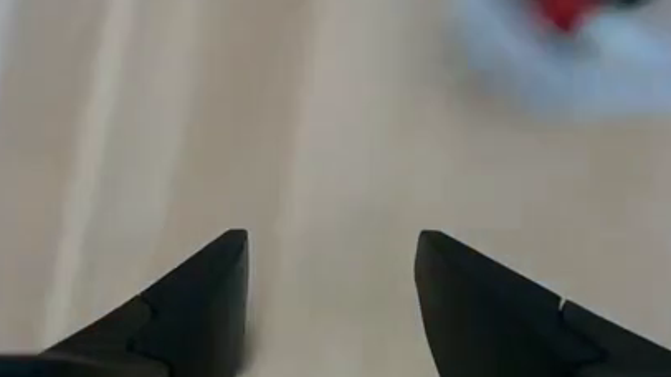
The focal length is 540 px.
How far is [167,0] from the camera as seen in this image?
0.220 meters

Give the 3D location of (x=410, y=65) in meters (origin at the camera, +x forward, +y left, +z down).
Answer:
(0.214, -0.029, -0.049)

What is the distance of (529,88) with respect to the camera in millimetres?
211

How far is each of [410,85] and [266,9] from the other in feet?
0.221

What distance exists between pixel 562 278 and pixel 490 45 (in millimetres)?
92

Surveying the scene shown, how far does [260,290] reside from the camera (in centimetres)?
20.8

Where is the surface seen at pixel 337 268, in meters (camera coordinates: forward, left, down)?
(0.208, 0.000, 0.031)

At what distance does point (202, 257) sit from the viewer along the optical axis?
8.9 cm

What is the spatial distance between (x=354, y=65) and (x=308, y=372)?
0.121 meters

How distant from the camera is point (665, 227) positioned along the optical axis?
205 mm

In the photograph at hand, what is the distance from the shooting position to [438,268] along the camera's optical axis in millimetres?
94

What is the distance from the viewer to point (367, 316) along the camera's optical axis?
206 mm

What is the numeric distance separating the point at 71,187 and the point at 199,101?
0.064 m

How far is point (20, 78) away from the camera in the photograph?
21.9 centimetres

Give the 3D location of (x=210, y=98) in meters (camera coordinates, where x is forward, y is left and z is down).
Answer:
(0.216, 0.052, -0.037)

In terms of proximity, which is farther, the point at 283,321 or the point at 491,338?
the point at 283,321

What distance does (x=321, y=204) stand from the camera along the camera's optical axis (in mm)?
210

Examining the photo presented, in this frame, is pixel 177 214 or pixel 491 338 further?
pixel 177 214

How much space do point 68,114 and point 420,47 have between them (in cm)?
14.9

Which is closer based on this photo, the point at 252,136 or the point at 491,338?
the point at 491,338
